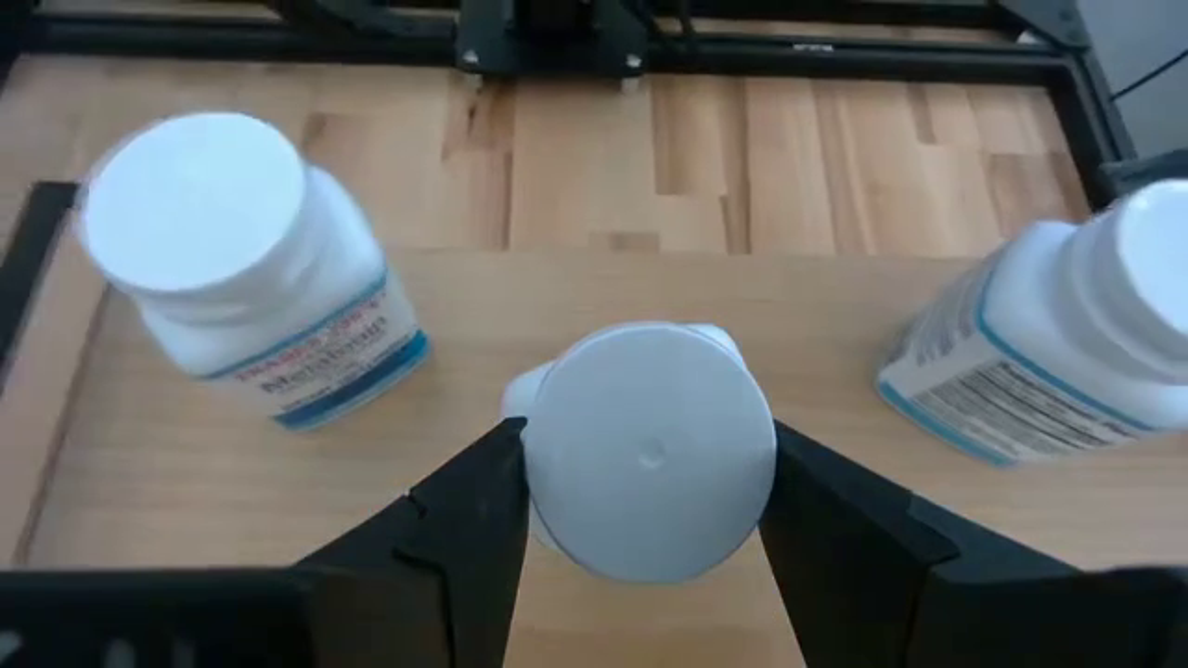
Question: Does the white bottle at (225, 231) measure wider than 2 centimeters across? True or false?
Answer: True

